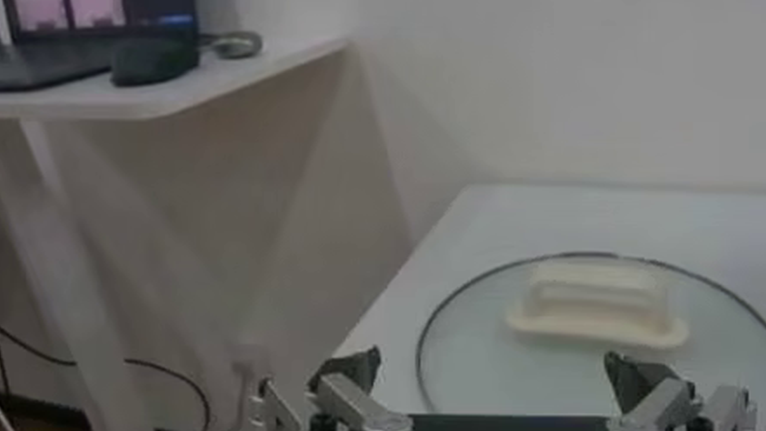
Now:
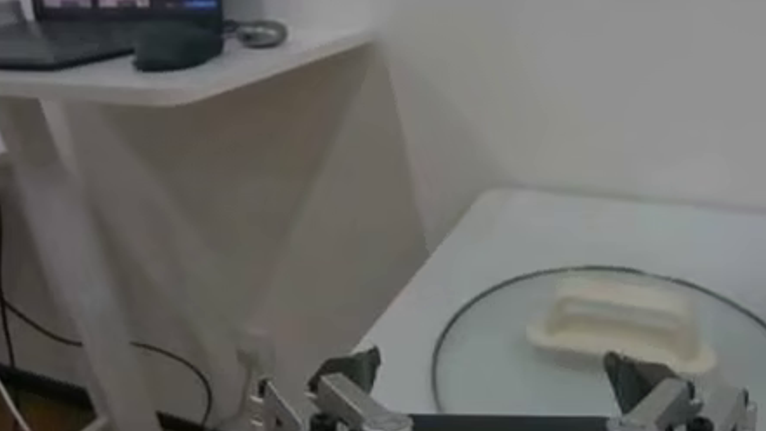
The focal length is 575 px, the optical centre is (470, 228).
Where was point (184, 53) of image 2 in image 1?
[161, 67]
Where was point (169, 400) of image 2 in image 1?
[167, 416]
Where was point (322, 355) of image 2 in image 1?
[318, 357]
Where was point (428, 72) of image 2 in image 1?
[403, 74]
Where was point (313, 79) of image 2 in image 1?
[291, 87]
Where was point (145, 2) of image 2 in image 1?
[120, 20]
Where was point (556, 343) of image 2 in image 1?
[535, 326]
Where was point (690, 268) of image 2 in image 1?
[665, 249]
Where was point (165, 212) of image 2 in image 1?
[153, 228]
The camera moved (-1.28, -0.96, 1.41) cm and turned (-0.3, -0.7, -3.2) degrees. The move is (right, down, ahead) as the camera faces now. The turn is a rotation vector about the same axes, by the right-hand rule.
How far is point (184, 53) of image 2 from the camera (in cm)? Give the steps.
Same point in image 1: (161, 67)
Lens distortion: small
Without the rotation = (161, 67) rotated by (0.3, 0.7, 3.2) degrees = (179, 48)
Shift in x = 179 - 184 = -5 px, too small to triangulate
Depth by eye ≈ 53.8 cm
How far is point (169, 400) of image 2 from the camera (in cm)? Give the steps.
Same point in image 1: (167, 416)
Lens distortion: small
Without the rotation = (167, 416) rotated by (0.3, 0.7, 3.2) degrees = (167, 395)
Shift in y = 395 - 400 = -5 px, too small to triangulate
Depth by eye ≈ 128.5 cm
